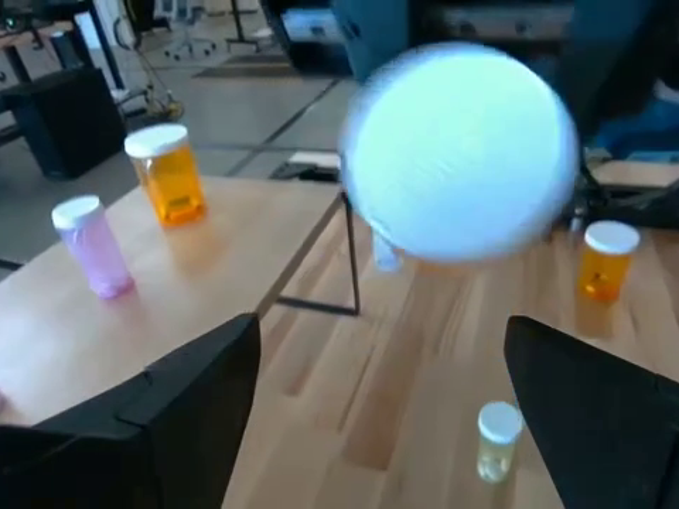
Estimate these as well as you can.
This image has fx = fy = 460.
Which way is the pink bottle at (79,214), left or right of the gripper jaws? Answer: Left, as far as I can tell.
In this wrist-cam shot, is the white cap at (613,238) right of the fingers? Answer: Yes.
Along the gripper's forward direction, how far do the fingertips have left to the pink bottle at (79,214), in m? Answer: Estimated 0.159 m.
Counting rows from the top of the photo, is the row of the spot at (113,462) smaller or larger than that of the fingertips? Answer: The row number is larger for the spot at (113,462).
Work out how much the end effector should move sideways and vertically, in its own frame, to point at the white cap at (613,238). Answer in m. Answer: Move the gripper 0.235 m right and 0.073 m down.
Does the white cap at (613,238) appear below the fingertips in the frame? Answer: No.
